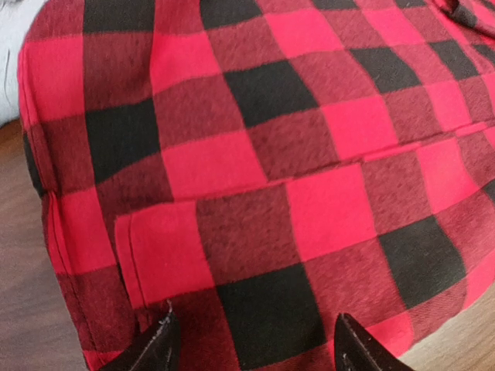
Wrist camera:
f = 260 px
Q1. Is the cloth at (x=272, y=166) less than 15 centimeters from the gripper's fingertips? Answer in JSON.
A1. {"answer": true}

